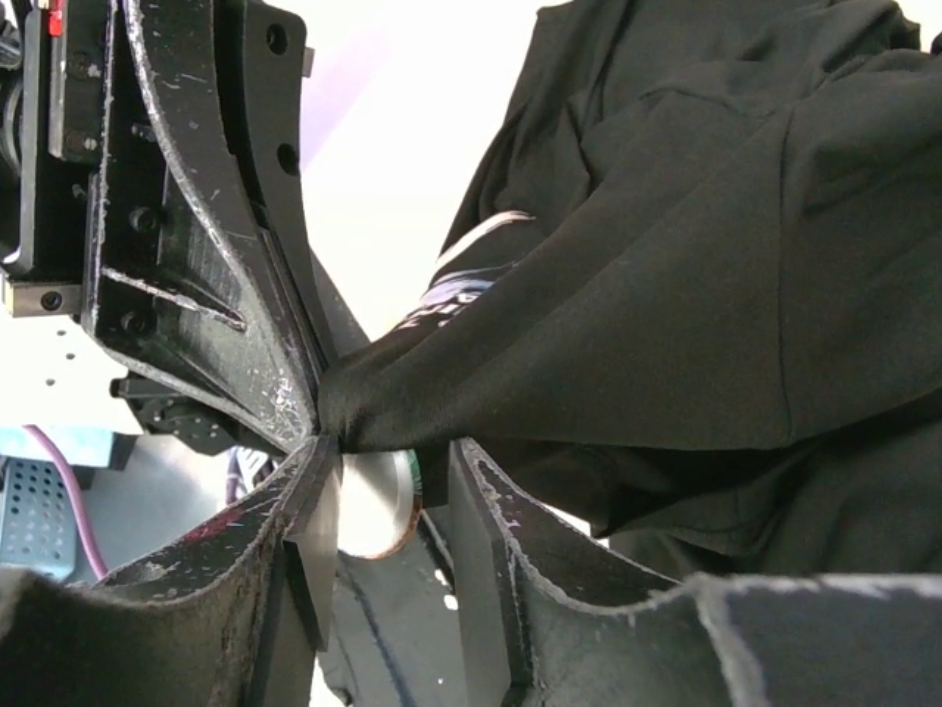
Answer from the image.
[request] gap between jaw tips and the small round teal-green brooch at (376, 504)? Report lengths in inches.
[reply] 0.6
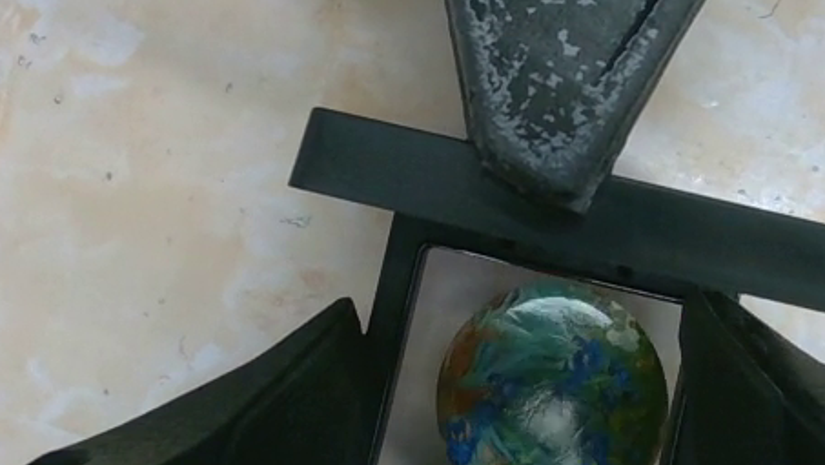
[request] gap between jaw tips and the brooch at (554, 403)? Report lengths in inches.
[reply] 0.9
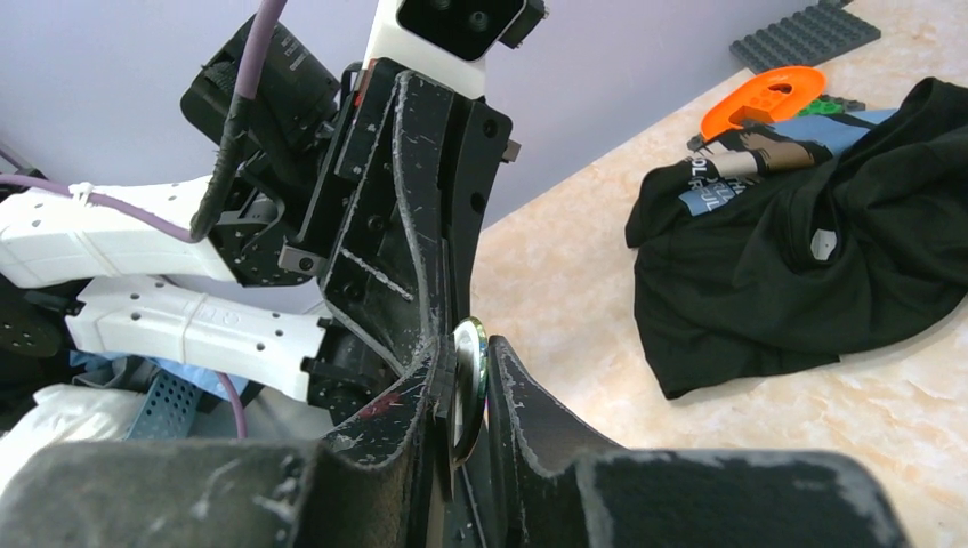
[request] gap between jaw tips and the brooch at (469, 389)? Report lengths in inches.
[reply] 0.8
